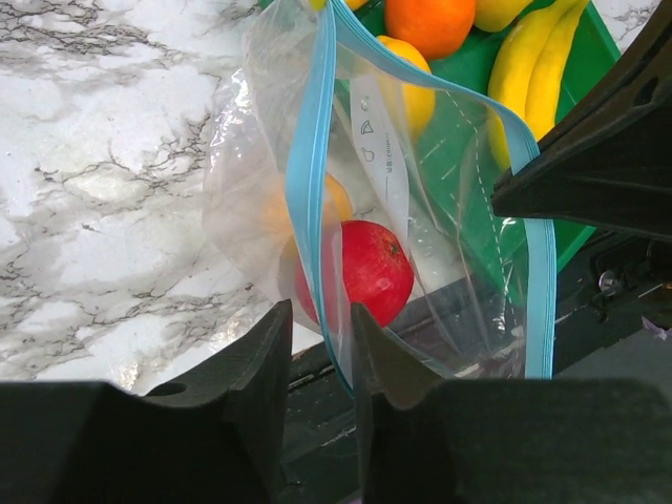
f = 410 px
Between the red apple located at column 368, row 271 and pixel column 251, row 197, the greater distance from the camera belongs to pixel column 251, row 197.
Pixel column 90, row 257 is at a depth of 32.7 centimetres.
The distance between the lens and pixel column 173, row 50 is 33.3 centimetres.
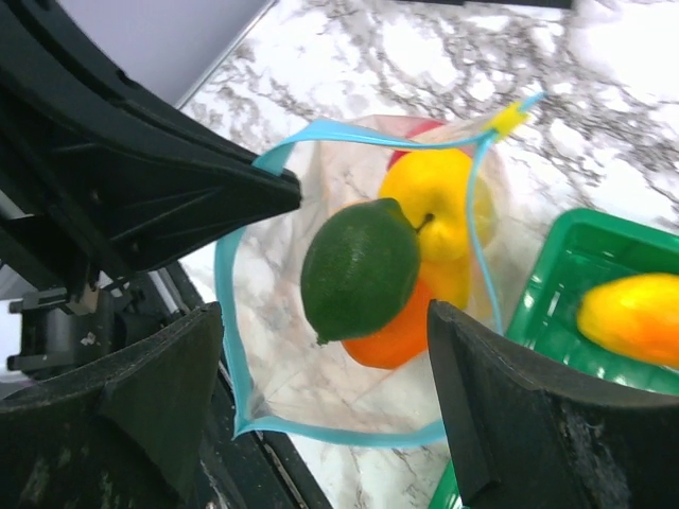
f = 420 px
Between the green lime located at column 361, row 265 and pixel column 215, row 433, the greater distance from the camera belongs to pixel column 215, row 433.
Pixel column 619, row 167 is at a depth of 33.2 centimetres.
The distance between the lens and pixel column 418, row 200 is 25.8 centimetres.
